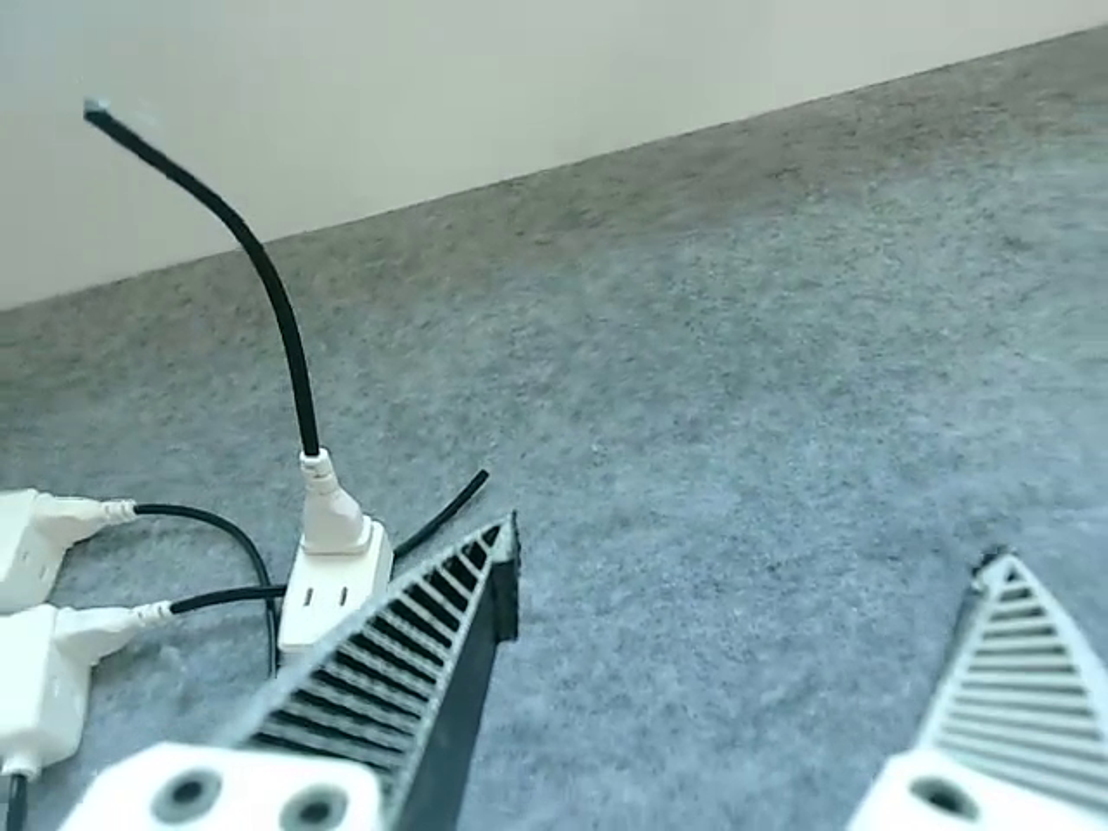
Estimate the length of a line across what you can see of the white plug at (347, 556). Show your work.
Actual size ≈ 3.2 cm
Edges: (297, 550), (392, 562)
Size in pixels = √((392 - 297)² + (562 - 550)²) = 96 px
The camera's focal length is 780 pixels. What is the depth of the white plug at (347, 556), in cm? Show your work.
Distance from the camera = focal length × actual size / size in pixels = 780 × 3.2 / 96 = 26.0 cm
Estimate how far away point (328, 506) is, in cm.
25.3
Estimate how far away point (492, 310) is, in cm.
37.7
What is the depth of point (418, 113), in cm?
43.3
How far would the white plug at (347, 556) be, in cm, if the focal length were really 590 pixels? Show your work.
Distance from the camera = focal length × actual size / size in pixels = 590 × 3.2 / 96 = 19.7 cm
